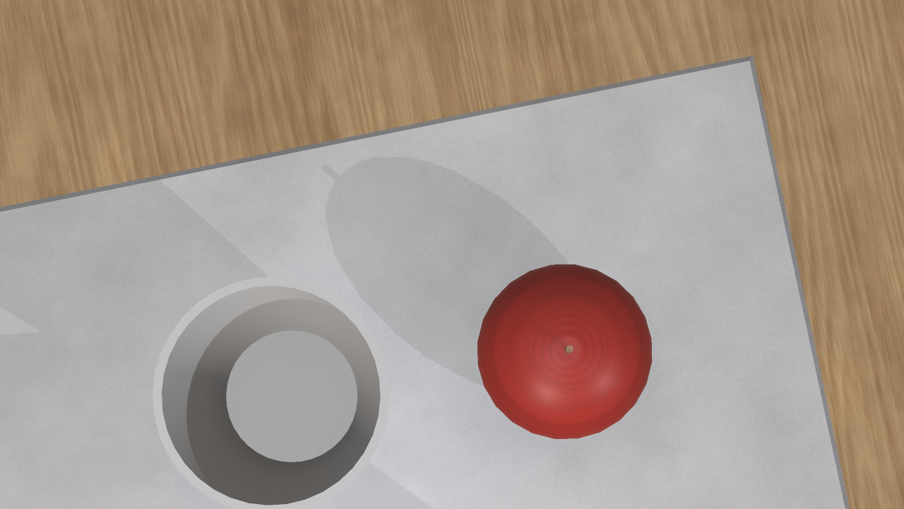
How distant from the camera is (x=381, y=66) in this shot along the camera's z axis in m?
1.636

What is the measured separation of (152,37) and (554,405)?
959 millimetres

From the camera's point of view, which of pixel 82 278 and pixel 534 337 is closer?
pixel 534 337

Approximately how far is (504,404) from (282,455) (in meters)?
0.091

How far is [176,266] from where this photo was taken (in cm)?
79.9

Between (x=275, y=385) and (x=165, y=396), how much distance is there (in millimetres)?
88

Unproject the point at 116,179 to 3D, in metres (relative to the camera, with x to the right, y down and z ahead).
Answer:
(-0.254, -0.057, 1.631)

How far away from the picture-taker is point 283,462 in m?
0.787

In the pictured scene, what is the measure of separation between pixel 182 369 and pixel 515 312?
0.117 m

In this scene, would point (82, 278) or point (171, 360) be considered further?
point (82, 278)

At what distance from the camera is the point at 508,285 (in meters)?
0.765

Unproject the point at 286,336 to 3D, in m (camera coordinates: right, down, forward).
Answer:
(-0.061, 0.030, 0.793)

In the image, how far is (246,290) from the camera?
709 millimetres

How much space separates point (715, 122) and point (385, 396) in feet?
0.598

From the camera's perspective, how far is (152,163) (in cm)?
163.2

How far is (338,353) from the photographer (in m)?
0.793

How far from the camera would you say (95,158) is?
1.632 metres

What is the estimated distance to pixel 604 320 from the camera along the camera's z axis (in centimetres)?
74.3

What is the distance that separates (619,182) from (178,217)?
0.165 metres

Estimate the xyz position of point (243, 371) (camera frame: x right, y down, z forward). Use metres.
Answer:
(-0.077, 0.043, 0.792)

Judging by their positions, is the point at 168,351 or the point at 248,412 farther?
the point at 248,412
